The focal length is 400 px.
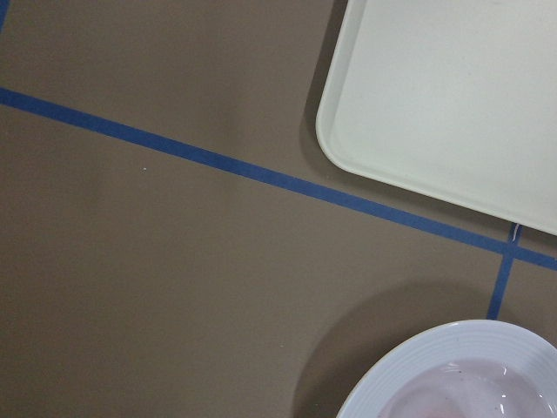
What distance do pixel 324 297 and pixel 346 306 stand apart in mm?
19

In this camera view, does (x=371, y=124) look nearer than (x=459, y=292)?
Yes

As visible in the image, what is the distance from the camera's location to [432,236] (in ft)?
1.022

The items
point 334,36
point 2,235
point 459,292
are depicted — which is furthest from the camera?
point 459,292

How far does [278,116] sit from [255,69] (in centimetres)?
3.6

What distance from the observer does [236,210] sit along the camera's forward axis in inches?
11.22

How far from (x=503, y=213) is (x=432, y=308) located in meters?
0.091

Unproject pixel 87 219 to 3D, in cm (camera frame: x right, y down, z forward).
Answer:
(-12.7, 0.6, 26.8)

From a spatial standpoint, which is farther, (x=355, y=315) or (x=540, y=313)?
(x=540, y=313)

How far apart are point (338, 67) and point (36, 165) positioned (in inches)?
8.33

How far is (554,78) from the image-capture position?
326 millimetres

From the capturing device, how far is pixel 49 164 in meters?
0.263

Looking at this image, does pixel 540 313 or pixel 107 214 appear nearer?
pixel 107 214

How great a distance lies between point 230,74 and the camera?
281 mm

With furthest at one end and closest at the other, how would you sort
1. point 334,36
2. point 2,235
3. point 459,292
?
point 459,292 → point 334,36 → point 2,235

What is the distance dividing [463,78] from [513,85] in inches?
1.74

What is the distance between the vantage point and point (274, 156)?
11.35 inches

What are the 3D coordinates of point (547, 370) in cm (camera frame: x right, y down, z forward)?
(19.9, 11.8, 29.8)

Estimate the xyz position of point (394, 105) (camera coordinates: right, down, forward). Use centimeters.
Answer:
(8.6, -7.8, 30.0)

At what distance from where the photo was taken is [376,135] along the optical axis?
0.977 ft

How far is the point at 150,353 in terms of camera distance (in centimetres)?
27.7

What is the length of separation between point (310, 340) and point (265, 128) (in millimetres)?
156

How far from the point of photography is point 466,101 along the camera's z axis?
0.311m
